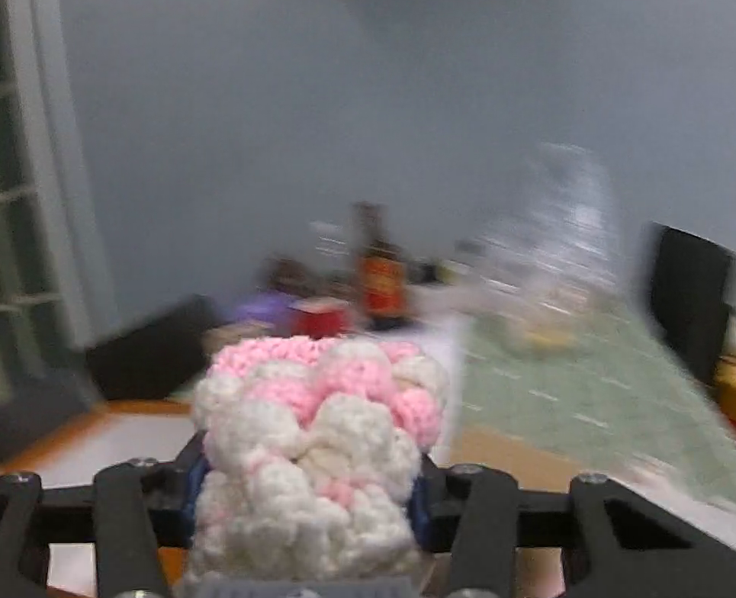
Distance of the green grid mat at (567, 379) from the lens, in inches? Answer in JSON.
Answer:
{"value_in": 27.6}
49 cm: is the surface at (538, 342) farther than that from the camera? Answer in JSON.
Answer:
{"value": true}
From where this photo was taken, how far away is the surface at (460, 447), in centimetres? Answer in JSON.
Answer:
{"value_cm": 44.1}
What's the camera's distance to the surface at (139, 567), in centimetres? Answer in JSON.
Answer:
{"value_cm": 6.1}
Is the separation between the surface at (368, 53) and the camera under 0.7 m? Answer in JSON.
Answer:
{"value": false}
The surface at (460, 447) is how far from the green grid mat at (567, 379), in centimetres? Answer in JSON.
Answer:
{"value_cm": 31.8}
